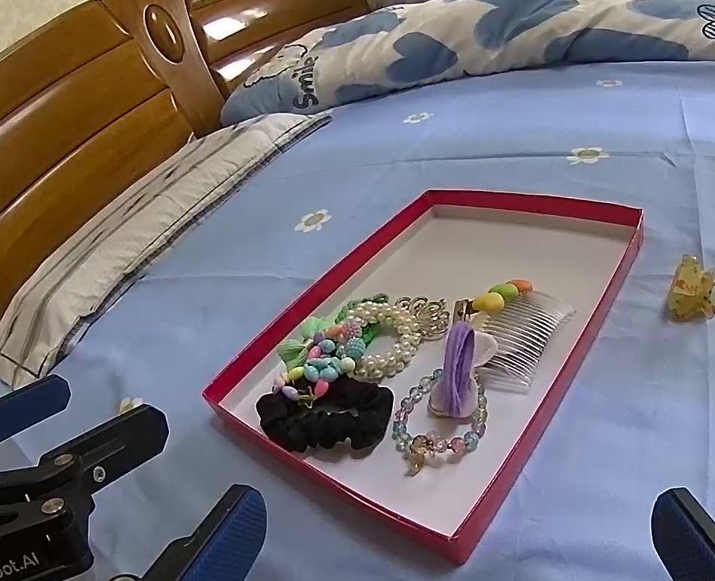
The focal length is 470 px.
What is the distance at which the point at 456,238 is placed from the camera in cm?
40.8

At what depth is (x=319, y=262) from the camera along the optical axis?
18.36 inches

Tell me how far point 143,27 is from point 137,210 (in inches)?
26.00

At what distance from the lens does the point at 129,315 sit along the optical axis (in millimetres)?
564

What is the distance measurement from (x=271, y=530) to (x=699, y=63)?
3.009ft

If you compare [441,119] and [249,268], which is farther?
[441,119]

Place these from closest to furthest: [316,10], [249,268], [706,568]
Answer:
1. [706,568]
2. [249,268]
3. [316,10]

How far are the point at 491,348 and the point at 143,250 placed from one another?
0.60 m

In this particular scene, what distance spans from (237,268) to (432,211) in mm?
230

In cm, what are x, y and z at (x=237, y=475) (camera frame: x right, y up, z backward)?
(-8.1, -11.3, -27.3)

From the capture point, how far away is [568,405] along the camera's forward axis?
0.748 feet

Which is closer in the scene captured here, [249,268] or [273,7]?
[249,268]

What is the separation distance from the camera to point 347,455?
0.26 metres

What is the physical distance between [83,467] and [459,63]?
0.95 metres

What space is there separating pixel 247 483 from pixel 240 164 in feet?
2.21

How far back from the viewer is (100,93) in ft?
3.11

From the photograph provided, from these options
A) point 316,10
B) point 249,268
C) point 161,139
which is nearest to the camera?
point 249,268

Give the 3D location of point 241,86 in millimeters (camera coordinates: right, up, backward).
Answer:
(-310, 515, -1076)

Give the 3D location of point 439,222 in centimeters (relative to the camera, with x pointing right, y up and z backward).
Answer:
(7.7, 6.6, -44.3)

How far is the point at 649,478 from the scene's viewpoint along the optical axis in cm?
17.4

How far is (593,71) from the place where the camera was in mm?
710

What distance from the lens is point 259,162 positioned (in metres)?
0.84

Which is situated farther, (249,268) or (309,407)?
(249,268)
